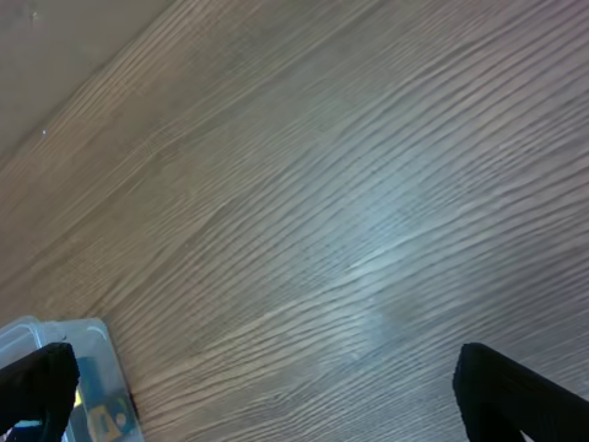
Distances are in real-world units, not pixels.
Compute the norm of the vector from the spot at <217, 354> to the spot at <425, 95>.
It comes to 32.1cm.

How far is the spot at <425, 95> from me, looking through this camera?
About 36.7cm.

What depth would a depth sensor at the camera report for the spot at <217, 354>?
Looks like 40.7cm.

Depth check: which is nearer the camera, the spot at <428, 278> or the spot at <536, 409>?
the spot at <536, 409>

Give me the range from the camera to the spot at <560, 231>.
About 32.8cm.

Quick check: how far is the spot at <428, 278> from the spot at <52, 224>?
approx 45.7cm

